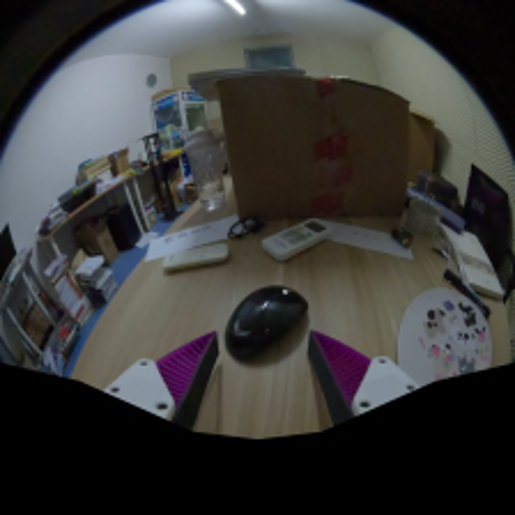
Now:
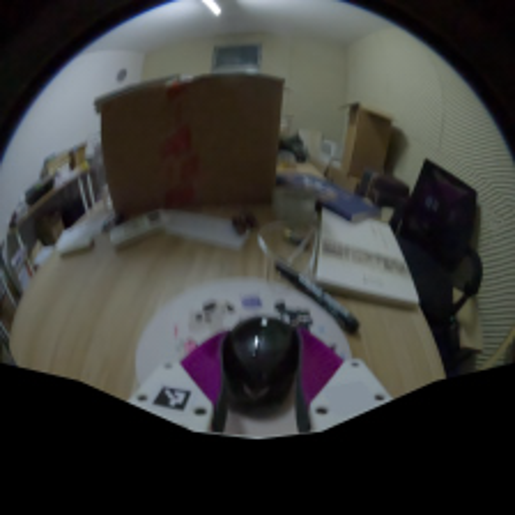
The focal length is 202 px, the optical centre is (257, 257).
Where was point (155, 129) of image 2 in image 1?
[307, 125]
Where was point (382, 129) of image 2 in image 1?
[427, 131]
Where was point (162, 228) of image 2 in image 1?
[327, 239]
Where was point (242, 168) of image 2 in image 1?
[387, 181]
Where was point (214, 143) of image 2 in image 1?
[367, 153]
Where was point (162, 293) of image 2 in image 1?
[386, 311]
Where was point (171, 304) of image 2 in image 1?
[404, 320]
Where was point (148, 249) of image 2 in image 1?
[331, 263]
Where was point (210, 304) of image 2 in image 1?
[430, 313]
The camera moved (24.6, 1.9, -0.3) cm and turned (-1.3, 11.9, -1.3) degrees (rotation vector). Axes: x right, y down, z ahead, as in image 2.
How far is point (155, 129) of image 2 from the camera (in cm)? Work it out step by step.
Match in image 1: (307, 125)
Lens distortion: too large to triangulate
Depth ≈ 31.4 cm
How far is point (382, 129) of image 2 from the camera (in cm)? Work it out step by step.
Match in image 1: (427, 131)
Lens distortion: too large to triangulate
Depth ≈ 135.6 cm
